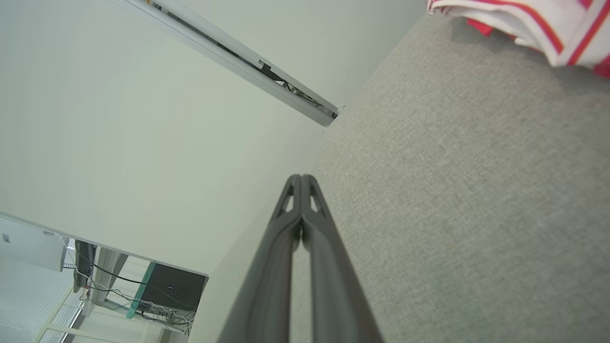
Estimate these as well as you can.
What depth does the camera see the surface at (208, 65) at? Give it in cm. Roughly is fine.
62 cm
What depth does the camera see the surface at (117, 119) at? Give it in cm. Roughly is fine.
69 cm
What depth does the camera see the surface at (286, 45) at? Give it in cm. Roughly is fine.
60 cm
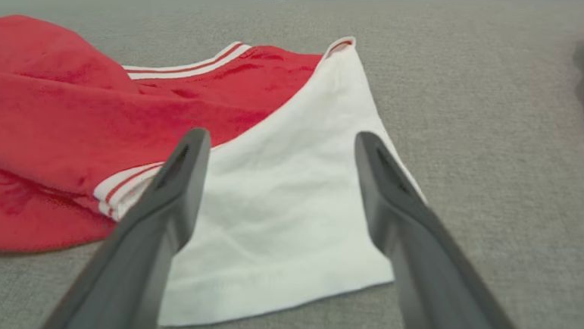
What depth does the camera see the surface at (475, 9) at? Give it in cm. Roughly is fine.
34 cm
What depth does the camera see the surface at (7, 300) at? Give it in cm. Roughly is fine.
15 cm
What depth does the camera see the surface at (404, 31) at? Give it in cm. Roughly is fine.
30 cm
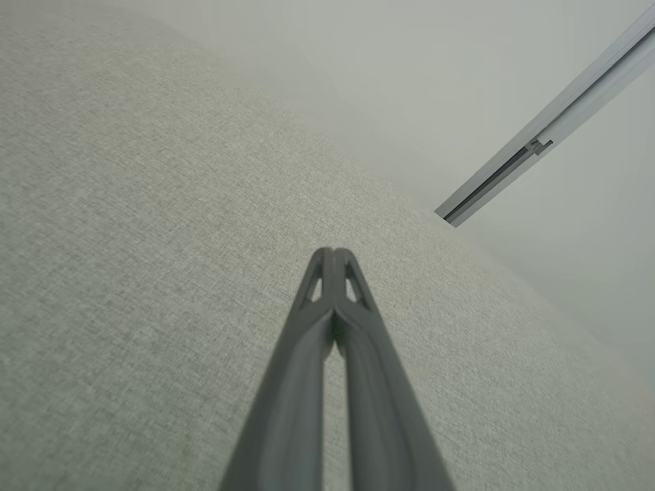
What depth does the camera see the surface at (10, 71) at? Give it in cm. Roughly is fine.
21 cm
What depth does the camera see the surface at (396, 17) at? Give it in cm. Roughly is fine.
57 cm
What depth does the camera see the surface at (78, 50) at? Give it in cm. Roughly is fine.
26 cm
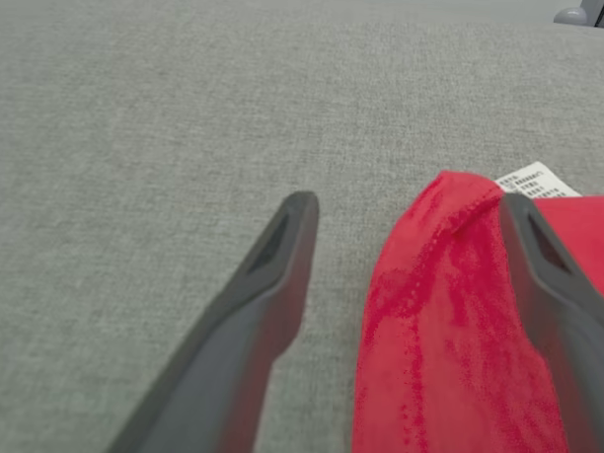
What depth does the camera see the surface at (226, 117) at? Give it in cm. Roughly is fine.
20 cm
What depth does the camera see the surface at (186, 114) at? Give it in cm. Roughly is fine.
20 cm
What depth does the camera see the surface at (147, 332) at? Give it in cm. Roughly is fine.
14 cm
